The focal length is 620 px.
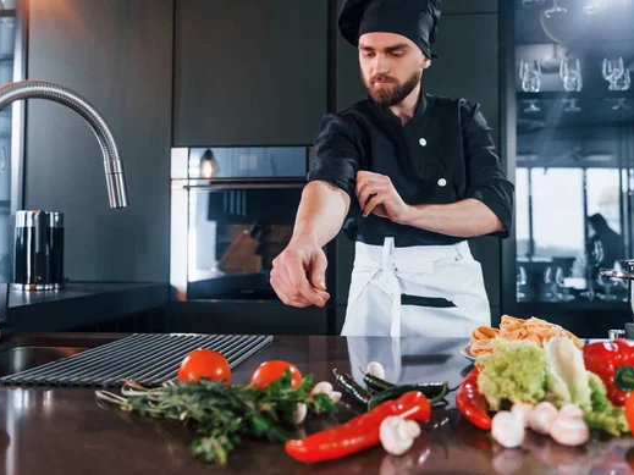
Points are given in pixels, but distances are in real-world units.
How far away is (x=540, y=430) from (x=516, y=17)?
213 cm

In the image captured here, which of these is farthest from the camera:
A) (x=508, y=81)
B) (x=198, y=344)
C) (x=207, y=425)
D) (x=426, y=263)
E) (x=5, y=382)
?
(x=508, y=81)

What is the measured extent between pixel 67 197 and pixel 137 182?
0.32 m

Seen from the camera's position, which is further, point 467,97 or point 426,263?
point 467,97

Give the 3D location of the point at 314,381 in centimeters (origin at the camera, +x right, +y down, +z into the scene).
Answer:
(0, 24, 102)

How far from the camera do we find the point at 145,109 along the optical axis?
2.63 metres

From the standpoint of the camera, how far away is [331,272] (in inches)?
97.6

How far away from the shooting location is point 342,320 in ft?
8.06

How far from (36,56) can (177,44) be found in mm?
650

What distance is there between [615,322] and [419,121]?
120 cm

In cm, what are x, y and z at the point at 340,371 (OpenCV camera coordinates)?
(4, 24, 108)

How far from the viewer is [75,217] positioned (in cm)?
269

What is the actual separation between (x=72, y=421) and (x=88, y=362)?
371 millimetres

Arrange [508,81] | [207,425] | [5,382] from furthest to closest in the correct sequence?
[508,81] > [5,382] > [207,425]

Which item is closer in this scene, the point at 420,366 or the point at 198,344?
the point at 420,366

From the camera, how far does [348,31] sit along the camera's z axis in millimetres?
2051

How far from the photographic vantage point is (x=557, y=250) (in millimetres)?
2488

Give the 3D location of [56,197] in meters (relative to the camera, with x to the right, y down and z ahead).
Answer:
(-1.12, -0.17, 2.69)

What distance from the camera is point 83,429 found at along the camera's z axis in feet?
2.52

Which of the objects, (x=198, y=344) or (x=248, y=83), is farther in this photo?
(x=248, y=83)

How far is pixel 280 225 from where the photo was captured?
2546 mm

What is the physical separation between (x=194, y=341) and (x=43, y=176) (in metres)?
1.68

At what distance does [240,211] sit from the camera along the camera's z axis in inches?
101
